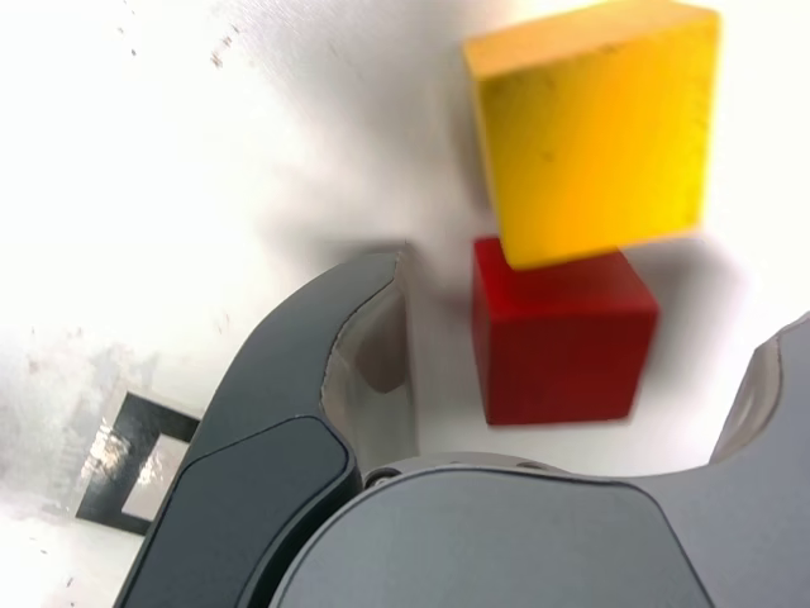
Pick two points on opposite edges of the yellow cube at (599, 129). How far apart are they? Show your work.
Real size ≈ 4.0 cm
Edges: (482, 152), (710, 108)
Apparent size = sqrt((710 - 482)^2 + (152 - 108)^2) = 232 px
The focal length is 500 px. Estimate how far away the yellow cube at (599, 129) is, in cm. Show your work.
Depth = focal length * real size / apparent size = 500 * 4.0 / 232 = 8.6 cm
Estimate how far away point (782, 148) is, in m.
0.130
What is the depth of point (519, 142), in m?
0.090
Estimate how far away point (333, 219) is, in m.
0.145
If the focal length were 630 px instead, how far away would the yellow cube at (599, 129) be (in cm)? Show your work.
Depth = focal length * real size / apparent size = 630 * 4.0 / 232 = 10.9 cm
